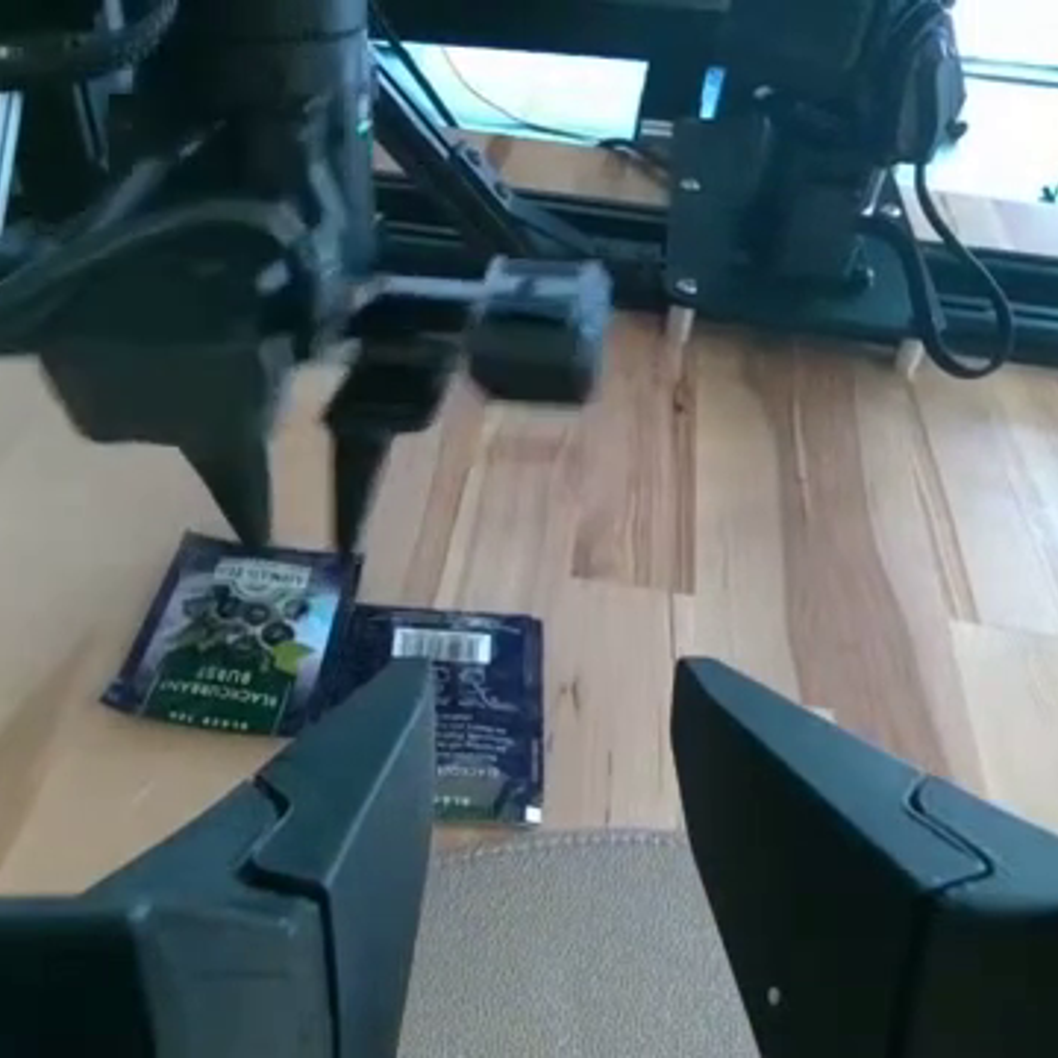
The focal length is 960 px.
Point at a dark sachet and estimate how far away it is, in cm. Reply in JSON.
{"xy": [221, 671], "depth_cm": 29.4}
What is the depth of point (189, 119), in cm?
21.8
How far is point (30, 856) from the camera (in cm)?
25.1
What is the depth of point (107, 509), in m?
0.344
